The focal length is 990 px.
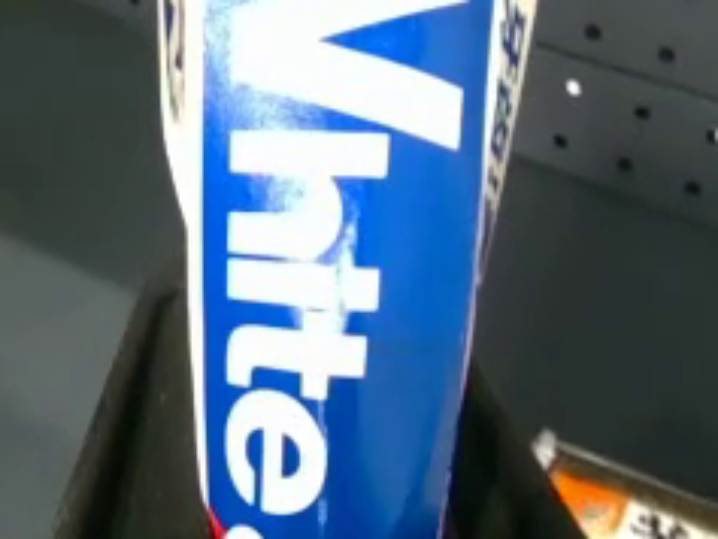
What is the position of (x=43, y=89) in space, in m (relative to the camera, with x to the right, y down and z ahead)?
(-0.128, -0.074, 0.395)

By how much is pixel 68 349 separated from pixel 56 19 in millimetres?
178

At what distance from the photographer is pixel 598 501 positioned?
0.229m

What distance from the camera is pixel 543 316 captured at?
0.332 m

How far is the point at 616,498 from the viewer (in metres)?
0.230

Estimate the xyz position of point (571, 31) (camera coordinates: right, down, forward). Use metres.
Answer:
(0.067, -0.076, 0.336)

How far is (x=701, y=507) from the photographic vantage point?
232 millimetres

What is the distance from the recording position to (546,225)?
0.358 meters

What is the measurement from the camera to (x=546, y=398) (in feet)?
1.026

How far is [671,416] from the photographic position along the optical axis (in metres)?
0.310

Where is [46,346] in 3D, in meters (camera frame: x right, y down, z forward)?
(-0.102, 0.025, 0.315)

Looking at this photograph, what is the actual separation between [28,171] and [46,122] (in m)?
0.027

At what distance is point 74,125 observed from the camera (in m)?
0.381

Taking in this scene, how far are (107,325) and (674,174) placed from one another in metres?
0.197

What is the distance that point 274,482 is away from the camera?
72 millimetres

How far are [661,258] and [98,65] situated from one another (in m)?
0.230
